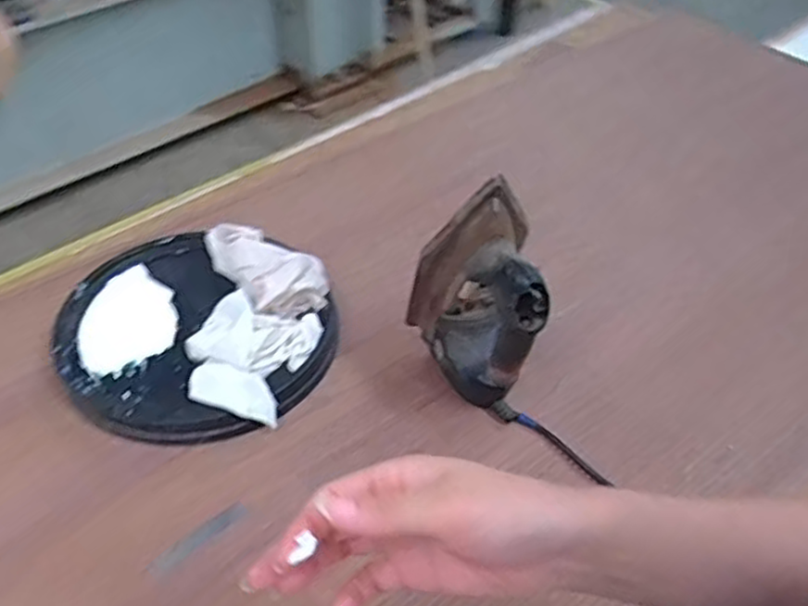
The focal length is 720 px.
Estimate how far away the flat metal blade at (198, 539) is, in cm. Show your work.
Opposite edges: (150, 573), (244, 506)
Real size ≈ 11.6 cm
Apparent size = sqrt((244 - 150)^2 + (573 - 506)^2) = 115 px
Distance = focal length * real size / apparent size = 720 * 11.6 / 115 = 72.6 cm
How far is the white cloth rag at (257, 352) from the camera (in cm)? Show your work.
Opposite edges: (194, 334), (297, 370)
Real size ≈ 12.1 cm
Apparent size = sqrt((297 - 194)^2 + (370 - 334)^2) = 109 px
Distance = focal length * real size / apparent size = 720 * 12.1 / 109 = 79.9 cm
